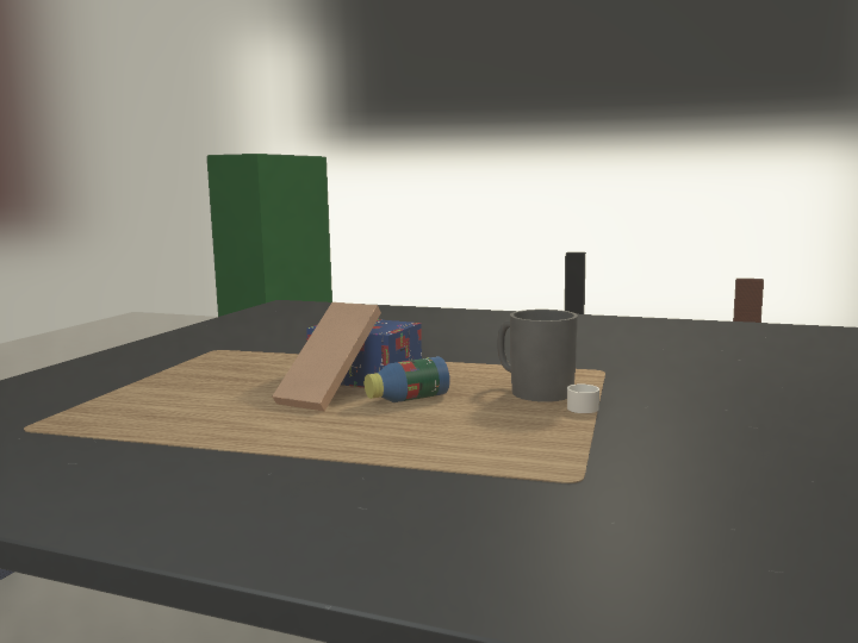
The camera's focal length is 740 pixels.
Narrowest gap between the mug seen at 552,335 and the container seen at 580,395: 1.9 cm
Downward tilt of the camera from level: 11 deg
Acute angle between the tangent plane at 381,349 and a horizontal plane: 90 deg
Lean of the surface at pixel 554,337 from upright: 0 deg
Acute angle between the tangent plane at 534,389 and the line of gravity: 4 deg
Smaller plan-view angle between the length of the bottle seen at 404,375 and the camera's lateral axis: 28 deg
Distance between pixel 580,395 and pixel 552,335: 8.3 cm
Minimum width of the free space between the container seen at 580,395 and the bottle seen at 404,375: 14.8 cm
